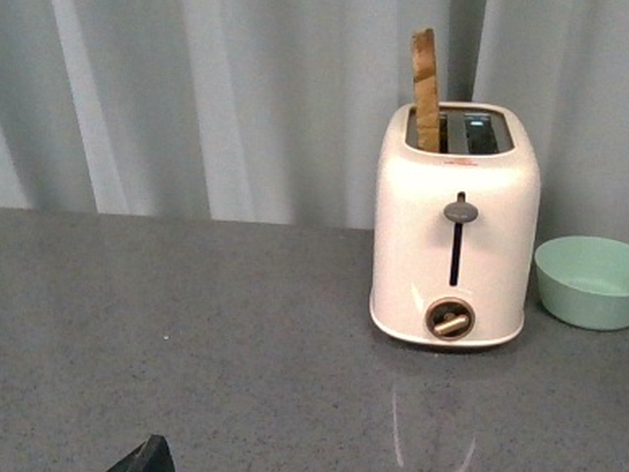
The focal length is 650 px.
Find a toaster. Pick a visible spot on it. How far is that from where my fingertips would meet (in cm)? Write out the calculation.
Where the fingertips would meet: at (424, 463), depth ≈ 10.2 cm
Toaster: at (456, 208), depth ≈ 46.6 cm
Ahead = object depth − fingertip depth = 46.6 − 10.2 = 36.4 cm
Right of the fingertips ≈ 5.5 cm
Down from the fingertips ≈ -10.7 cm
Distance = √(ahead² + right² + down²) = √(36.4² + 5.5² + (-10.7)²) = 38.3 cm
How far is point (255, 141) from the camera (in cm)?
72.6
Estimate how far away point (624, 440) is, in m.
0.469
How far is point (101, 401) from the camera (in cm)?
50.0
